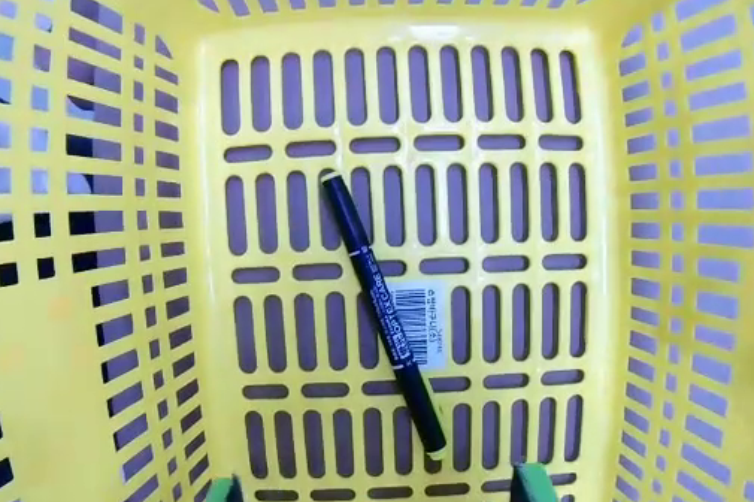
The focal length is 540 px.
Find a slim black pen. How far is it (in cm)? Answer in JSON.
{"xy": [384, 311], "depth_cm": 22.8}
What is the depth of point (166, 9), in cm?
17.8
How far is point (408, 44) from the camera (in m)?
0.214
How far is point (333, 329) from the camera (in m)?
0.238
